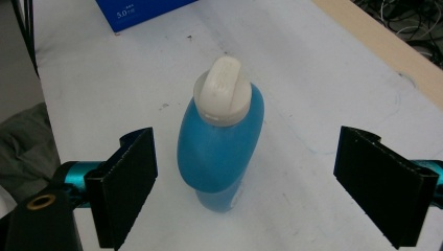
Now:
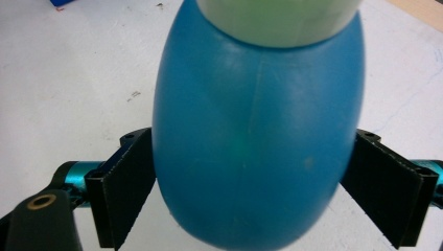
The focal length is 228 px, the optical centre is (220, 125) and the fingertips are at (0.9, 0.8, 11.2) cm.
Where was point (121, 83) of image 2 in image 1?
[156, 96]
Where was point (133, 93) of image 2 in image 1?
[163, 104]
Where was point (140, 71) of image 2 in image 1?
[170, 88]
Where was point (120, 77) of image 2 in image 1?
[156, 92]
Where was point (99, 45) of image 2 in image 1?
[143, 65]
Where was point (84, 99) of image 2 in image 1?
[129, 105]
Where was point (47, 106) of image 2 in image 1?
[105, 107]
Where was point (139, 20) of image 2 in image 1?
[173, 48]
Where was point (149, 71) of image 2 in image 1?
[177, 89]
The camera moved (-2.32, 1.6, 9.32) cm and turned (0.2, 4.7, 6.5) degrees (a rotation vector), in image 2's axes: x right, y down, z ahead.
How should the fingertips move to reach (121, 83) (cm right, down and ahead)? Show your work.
In image 1: (156, 96)
Lens distortion: small
Without the rotation = (156, 96) rotated by (-0.2, -4.7, -6.5) degrees = (132, 105)
Parallax in y = 105 - 83 = 22 px
Pixels from centre = 105 - 125 = -20 px
Depth = (focal length * move down - pixels from centre * move ahead) / parallax = (228 * 1.6 - (-20) * 9.32) / 22 = (364.8 - (-186.4)) / 22 = 551.2 / 22 = 25.1 cm
Right of the camera = (x - centre x) * depth / focal length = (121 - 220) * 25.1 / 228 = -10.9 cm
Down from the camera = (y - centre y) * depth / focal length = (83 - 125) * 25.1 / 228 = -4.6 cm
Offset = (right, down, depth) - fingertips = (-10.9, -4.6, 25.1) - (0.9, 0.8, 11.2) = (-11.8, -5.4, 13.9) cm
Would the fingertips close on that exact spot? no
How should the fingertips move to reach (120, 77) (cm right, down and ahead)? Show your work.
In image 1: (156, 92)
Lens distortion: small
Without the rotation = (156, 92) rotated by (-0.2, -4.7, -6.5) degrees = (132, 101)
Parallax in y = 101 - 77 = 24 px
Pixels from centre = 101 - 125 = -24 px
Depth = (focal length * move down - pixels from centre * move ahead) / parallax = (228 * 1.6 - (-24) * 9.32) / 24 = (364.8 - (-223.68)) / 24 = 588.48 / 24 = 24.5 cm
Right of the camera = (x - centre x) * depth / focal length = (120 - 220) * 24.5 / 228 = -10.7 cm
Down from the camera = (y - centre y) * depth / focal length = (77 - 125) * 24.5 / 228 = -5.2 cm
Offset = (right, down, depth) - fingertips = (-10.7, -5.2, 24.5) - (0.9, 0.8, 11.2) = (-11.6, -6.0, 13.3) cm
Would the fingertips close on that exact spot? no
